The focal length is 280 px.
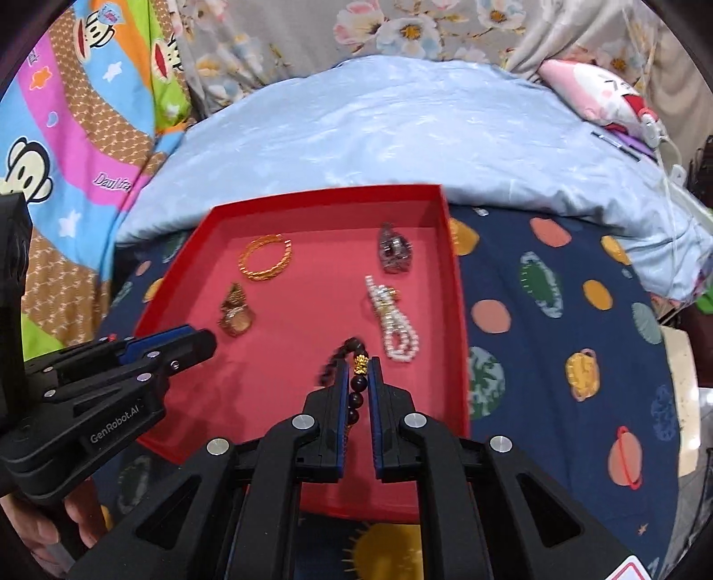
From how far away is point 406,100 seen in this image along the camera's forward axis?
0.466 meters

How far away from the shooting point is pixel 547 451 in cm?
12.5

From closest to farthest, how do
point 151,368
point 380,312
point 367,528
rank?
point 151,368 < point 367,528 < point 380,312

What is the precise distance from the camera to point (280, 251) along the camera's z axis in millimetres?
267

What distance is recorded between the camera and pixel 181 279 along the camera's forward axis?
22.7 cm

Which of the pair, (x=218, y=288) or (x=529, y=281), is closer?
(x=529, y=281)

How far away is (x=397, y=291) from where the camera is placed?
21.5 cm

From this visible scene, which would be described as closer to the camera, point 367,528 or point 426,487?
point 426,487

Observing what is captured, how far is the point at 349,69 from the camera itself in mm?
690

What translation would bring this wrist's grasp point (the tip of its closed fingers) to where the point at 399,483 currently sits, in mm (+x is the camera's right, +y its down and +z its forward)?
(23, 71, 6)

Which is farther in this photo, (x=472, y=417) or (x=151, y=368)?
(x=472, y=417)

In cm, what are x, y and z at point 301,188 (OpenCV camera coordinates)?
(-6.1, -12.1, 27.6)

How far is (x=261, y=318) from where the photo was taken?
0.734ft

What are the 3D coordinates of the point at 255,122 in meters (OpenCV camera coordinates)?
(-0.238, -0.414, 0.513)

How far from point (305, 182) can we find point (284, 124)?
28.4 centimetres

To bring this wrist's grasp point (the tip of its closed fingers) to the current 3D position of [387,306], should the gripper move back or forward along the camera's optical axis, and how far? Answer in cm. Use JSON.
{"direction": "forward", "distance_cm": 6.5}

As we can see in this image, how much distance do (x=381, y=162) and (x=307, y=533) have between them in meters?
0.346

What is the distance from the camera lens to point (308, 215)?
0.264 m

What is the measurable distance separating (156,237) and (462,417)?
0.453 metres

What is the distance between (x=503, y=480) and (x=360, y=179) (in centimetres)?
27.8

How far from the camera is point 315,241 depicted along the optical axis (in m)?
0.270

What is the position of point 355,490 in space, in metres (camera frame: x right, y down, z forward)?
(-0.002, 0.112, 0.136)

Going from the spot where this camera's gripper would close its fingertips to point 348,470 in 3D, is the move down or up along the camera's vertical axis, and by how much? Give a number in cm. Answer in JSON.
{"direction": "down", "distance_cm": 6.6}

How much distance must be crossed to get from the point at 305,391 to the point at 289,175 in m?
0.249

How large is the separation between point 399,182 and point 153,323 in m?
0.267

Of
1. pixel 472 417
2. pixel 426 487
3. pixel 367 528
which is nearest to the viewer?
pixel 426 487

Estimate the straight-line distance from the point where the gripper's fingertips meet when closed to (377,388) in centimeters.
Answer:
3.1
